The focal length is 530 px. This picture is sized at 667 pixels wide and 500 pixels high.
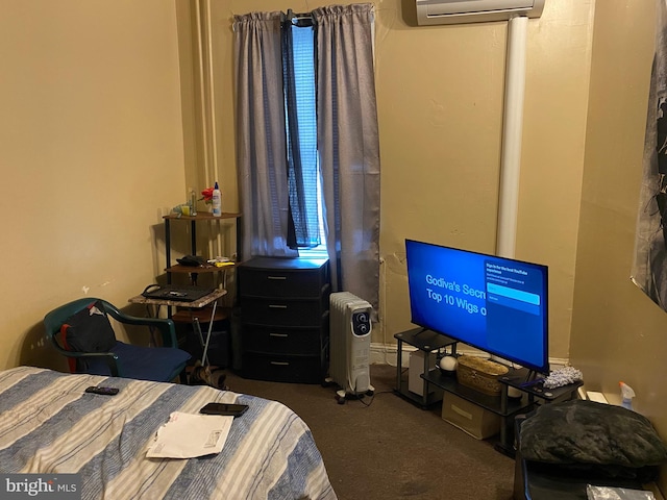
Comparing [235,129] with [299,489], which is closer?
[299,489]

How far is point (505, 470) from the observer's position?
2.59m

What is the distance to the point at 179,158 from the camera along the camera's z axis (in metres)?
3.92

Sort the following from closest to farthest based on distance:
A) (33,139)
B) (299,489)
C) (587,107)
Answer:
1. (299,489)
2. (33,139)
3. (587,107)

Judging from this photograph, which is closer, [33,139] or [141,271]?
[33,139]

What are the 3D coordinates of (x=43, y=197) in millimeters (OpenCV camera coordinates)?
(-1467, -266, 2676)

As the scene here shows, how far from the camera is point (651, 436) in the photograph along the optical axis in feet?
5.94

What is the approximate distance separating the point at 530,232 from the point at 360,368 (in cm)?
143

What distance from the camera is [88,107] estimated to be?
9.77 ft

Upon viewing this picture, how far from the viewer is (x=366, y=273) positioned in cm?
370

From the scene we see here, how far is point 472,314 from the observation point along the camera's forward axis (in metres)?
2.96

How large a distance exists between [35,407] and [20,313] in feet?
2.45

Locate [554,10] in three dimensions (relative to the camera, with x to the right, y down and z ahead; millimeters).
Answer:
(1345, -1452, 3215)

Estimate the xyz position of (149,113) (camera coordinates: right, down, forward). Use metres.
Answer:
(-1.23, -0.91, 3.53)

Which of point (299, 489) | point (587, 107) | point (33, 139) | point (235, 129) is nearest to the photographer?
point (299, 489)

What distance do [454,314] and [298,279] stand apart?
1.01m

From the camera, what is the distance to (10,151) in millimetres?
2486

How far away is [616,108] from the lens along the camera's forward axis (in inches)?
102

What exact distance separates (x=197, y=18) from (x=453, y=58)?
1806 mm

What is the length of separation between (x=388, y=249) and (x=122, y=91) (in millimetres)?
2007

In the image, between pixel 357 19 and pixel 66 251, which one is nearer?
pixel 66 251

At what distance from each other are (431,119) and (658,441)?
2.34 meters

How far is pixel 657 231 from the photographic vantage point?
181 centimetres
